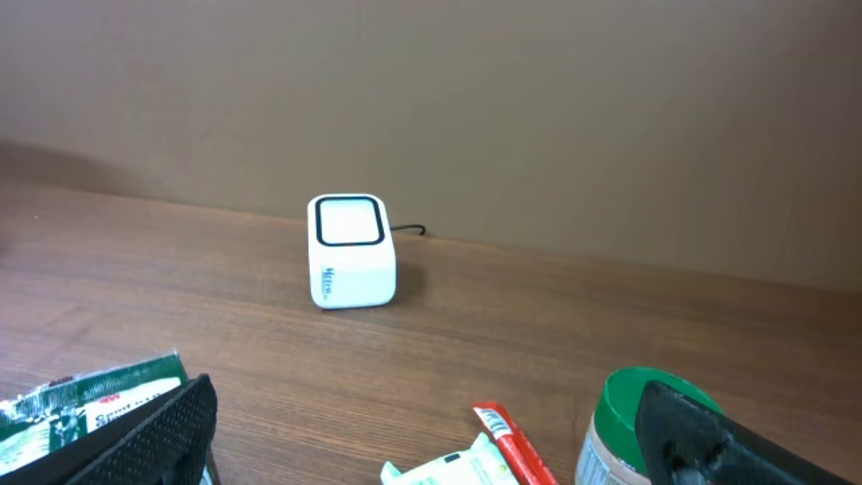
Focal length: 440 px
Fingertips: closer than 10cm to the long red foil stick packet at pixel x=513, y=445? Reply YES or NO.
NO.
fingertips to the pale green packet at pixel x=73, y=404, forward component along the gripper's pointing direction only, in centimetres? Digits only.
15.4
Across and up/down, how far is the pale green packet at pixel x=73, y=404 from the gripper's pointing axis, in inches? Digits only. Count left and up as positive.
+9.8, -6.2
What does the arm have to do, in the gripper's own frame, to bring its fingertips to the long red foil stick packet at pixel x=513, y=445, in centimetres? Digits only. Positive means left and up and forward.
-5.7, -17.1, +13.5
